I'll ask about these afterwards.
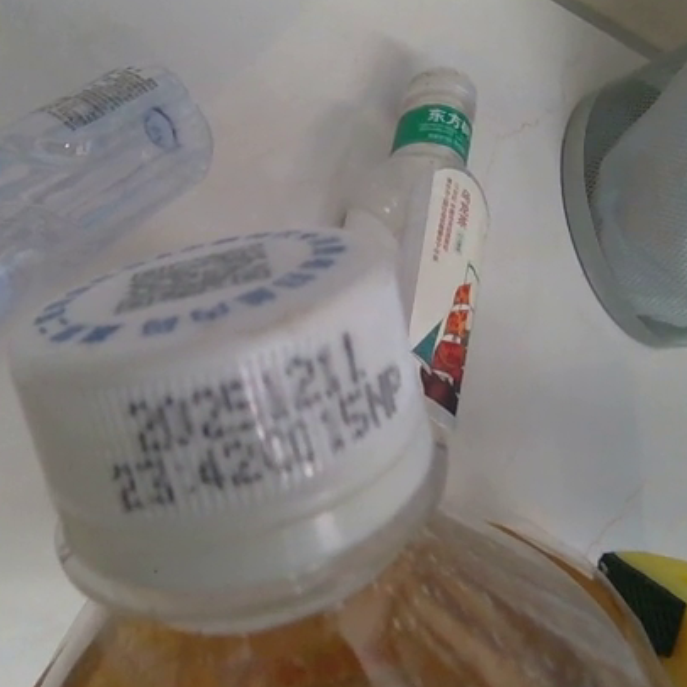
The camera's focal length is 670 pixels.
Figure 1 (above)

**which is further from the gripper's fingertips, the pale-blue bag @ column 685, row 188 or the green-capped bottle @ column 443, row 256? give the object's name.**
The pale-blue bag

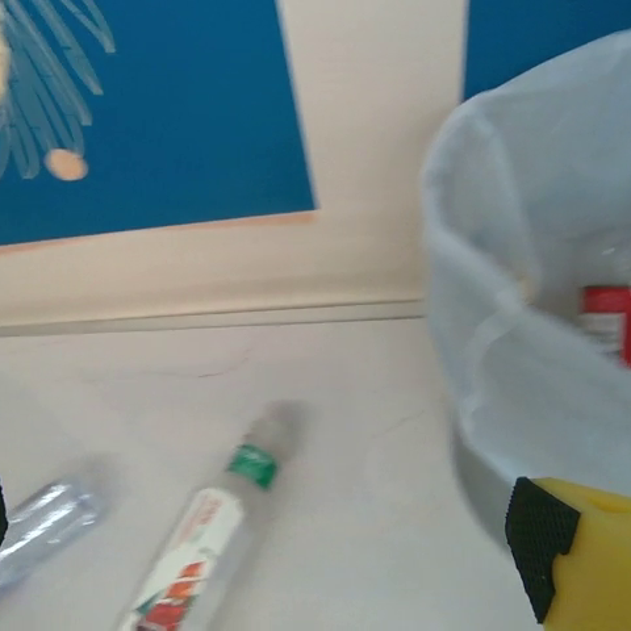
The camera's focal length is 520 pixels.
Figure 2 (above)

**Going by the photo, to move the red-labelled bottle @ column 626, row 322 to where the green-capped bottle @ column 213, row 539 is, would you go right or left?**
Left

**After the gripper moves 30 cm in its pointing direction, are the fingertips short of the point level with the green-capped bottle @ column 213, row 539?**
No

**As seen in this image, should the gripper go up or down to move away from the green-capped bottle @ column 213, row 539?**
Up

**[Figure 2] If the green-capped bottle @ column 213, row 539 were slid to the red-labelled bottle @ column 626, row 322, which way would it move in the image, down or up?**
Up

